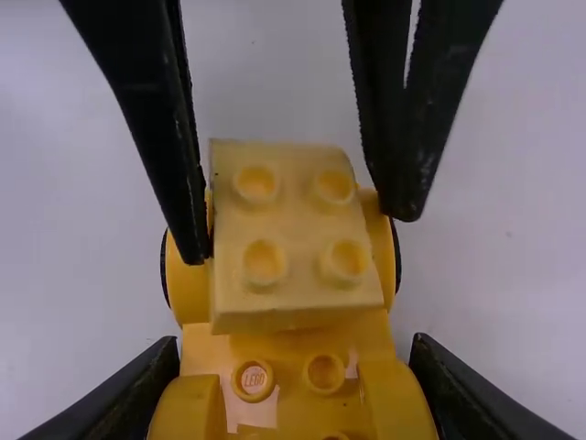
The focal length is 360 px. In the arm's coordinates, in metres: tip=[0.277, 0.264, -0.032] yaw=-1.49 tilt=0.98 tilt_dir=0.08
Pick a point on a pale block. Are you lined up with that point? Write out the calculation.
Pale block: at (285, 225)
Going straight down, the gripper lands at: (296, 356)
Offset right in the picture ≈ -0.001 m
Offset up in the picture ≈ 0.019 m
Picture right, in the arm's axes = (cos(yaw), sin(yaw)) = (cos(-1.49), sin(-1.49)) = (0.081, -0.997)
Picture up, in the arm's axes = (-sin(yaw), cos(yaw)) = (0.997, 0.081)
Move = offset right * picture right + offset up * picture up = -0.001 * (0.081, -0.997) + 0.019 * (0.997, 0.081) = (0.019, 0.003) m
New position = tip + move = (0.277, 0.264) + (0.019, 0.003) = (0.296, 0.267) m
Distance to move = sqrt(0.019^2 + 0.003^2) = 0.019 m
Lined up (within 0.02 m)? 0.019 < 0.02, so yes
